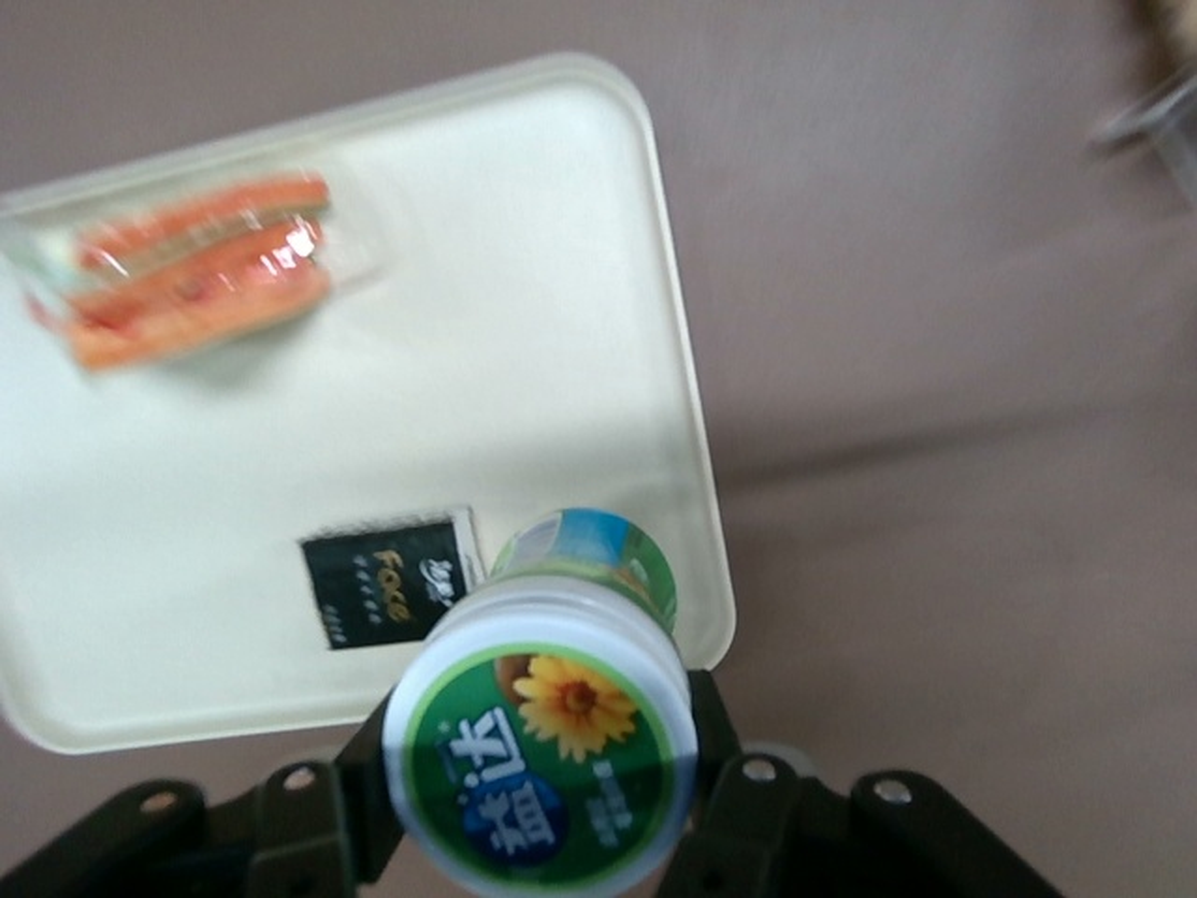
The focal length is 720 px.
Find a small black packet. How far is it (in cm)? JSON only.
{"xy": [388, 579], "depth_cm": 31.9}
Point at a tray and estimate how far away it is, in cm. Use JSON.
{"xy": [505, 375], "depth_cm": 32.0}
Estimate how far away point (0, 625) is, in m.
0.377
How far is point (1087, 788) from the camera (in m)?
0.330
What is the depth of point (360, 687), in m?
0.360
